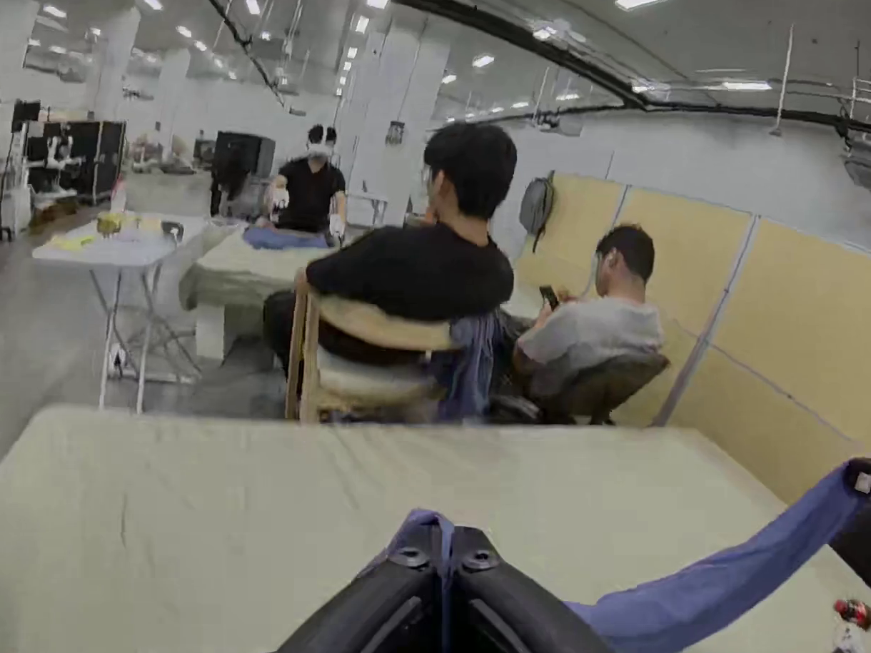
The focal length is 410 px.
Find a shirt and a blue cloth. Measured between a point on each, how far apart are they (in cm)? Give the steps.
Shirt: at (585, 332), depth ≈ 117.9 cm
Blue cloth: at (261, 237), depth ≈ 214.5 cm
Offset across the image ≈ 163.9 cm
Depth offset = 214.5 − 117.9 = 96.6 cm
Total distance = √(offset across the image² + depth offset²) = √(163.9² + 96.6²) = 190.2 cm
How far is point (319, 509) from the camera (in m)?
0.629
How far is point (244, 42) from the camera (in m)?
4.811
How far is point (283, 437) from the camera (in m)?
0.764
